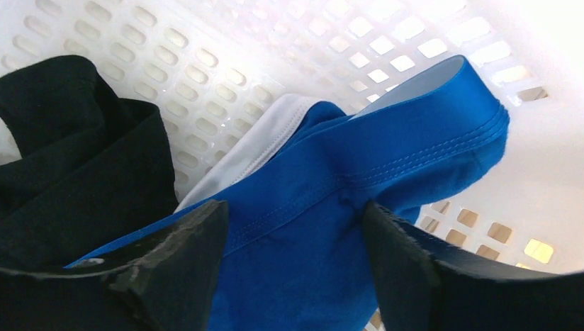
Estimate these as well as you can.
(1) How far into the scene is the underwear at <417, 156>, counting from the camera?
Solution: roughly 0.115 metres
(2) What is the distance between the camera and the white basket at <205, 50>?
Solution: roughly 0.157 metres
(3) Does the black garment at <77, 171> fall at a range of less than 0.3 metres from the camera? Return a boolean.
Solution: true
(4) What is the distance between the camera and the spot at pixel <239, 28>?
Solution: roughly 0.162 metres
